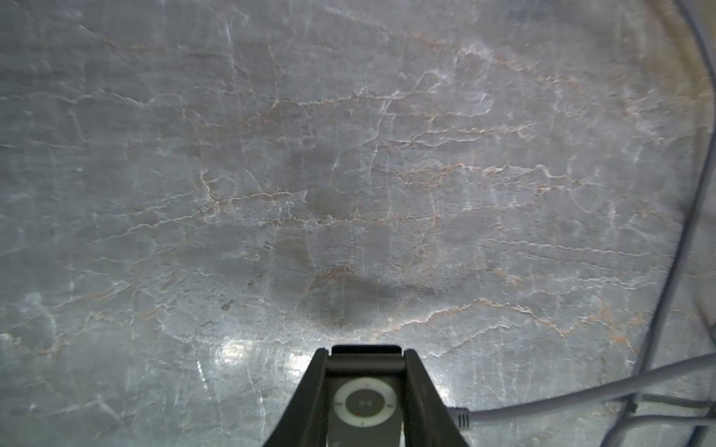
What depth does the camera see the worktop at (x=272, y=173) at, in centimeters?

12.6

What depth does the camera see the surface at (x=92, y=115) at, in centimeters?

11.0

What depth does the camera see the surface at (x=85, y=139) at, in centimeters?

11.0

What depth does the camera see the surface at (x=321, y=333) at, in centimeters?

13.5

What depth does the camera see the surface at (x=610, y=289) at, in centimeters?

17.0

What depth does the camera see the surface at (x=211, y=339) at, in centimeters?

12.4

